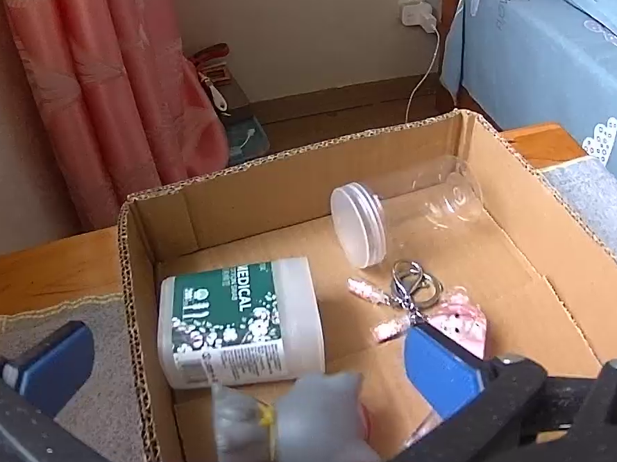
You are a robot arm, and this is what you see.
<question>which way does the white bottle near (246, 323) need to move to get to the cardboard box near (558, 298)? left or right?</question>
<answer>right</answer>
<question>Is the white bottle broader than 3.7 centimetres? Answer yes or no.</question>
<answer>yes</answer>
